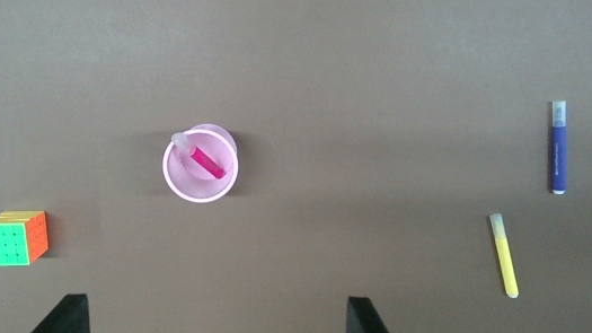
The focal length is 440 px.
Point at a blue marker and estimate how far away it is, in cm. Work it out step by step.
Pixel: (559, 148)
Opposite edges: (559, 101), (559, 193)
Size in the image = 193 - 101 = 92 px
Physical size ≈ 12.9 cm
Distance = focal length × physical size / size in the image = 440 × 12.9 / 92 = 61.7 cm
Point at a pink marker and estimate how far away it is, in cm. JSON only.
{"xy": [180, 141], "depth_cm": 50.5}
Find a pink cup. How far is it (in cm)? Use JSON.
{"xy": [191, 182], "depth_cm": 58.3}
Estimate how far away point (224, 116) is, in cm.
60.7
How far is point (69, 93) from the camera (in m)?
0.605
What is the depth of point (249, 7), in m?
0.581
